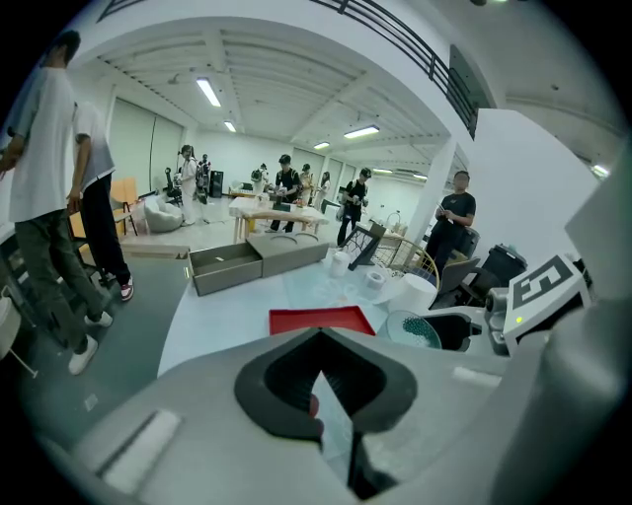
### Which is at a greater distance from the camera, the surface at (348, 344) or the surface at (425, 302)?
the surface at (425, 302)

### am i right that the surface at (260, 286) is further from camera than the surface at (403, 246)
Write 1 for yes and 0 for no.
0

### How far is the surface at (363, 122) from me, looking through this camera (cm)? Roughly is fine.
about 246 centimetres

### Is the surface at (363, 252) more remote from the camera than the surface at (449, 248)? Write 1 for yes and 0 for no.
0

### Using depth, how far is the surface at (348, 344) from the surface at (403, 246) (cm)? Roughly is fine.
about 266 centimetres

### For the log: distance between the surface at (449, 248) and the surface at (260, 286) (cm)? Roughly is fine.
about 205 centimetres

